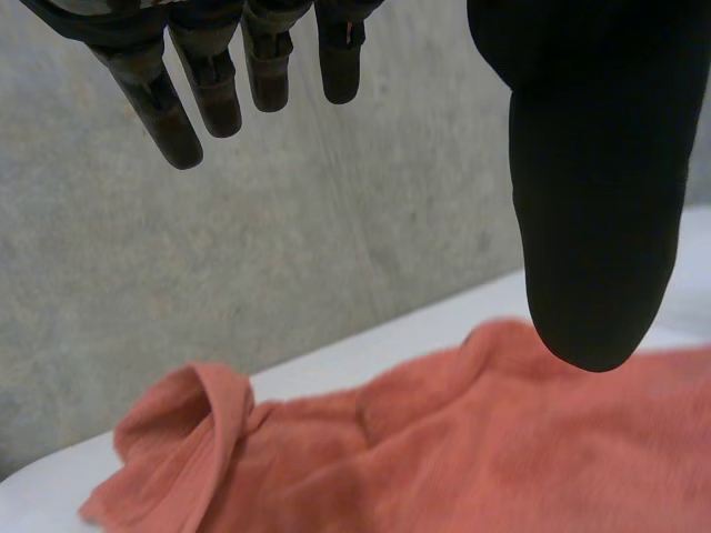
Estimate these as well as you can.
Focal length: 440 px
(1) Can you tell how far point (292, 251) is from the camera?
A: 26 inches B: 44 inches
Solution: A: 26 inches
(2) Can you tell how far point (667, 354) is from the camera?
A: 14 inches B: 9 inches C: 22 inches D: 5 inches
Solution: A: 14 inches
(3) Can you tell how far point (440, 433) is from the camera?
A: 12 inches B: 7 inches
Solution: A: 12 inches
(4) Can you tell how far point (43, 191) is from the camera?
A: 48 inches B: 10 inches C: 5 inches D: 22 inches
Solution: D: 22 inches
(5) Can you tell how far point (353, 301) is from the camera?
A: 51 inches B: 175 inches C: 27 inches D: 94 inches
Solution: C: 27 inches
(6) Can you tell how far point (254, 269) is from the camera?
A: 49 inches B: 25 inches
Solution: B: 25 inches
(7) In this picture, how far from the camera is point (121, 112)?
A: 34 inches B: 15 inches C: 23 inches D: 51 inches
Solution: C: 23 inches
